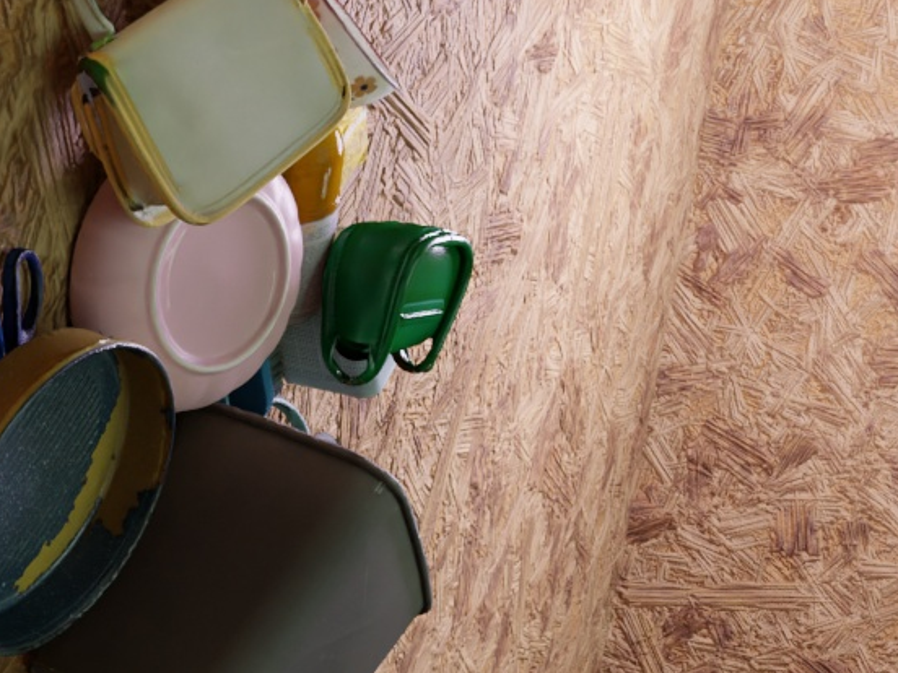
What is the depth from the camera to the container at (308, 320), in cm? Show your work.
Edge pixels: (306, 227), (377, 395)
Real size parallel to the image plane ≈ 14.6 cm
Apparent size = √((377 − 306)² + (395 − 227)²) = 182 px
Focal length ≈ 1490 px
Depth = focal length × real size / apparent size = 1490 × 14.6 / 182 = 119.5 cm
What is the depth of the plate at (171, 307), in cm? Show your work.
Edge pixels: (68, 290), (301, 290)
Real size parallel to the image plane ≈ 15.0 cm
Apparent size = 301 − 68 = 233 px
Depth = focal length × real size / apparent size = 1490 × 15.0 / 233 = 95.9 cm
